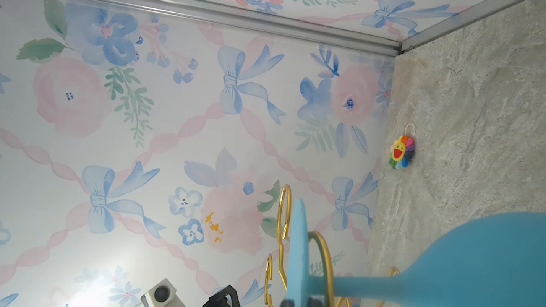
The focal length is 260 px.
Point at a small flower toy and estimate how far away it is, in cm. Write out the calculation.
Location: (402, 150)
Edges: (399, 169), (406, 126)
Size in the image = √((406 − 399)² + (169 − 126)²) = 44 px
Actual size ≈ 9.2 cm
Depth = focal length × actual size / size in the image = 260 × 9.2 / 44 = 54.4 cm
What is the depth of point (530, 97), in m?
0.31
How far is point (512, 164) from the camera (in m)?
0.33
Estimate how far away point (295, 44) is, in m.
0.62
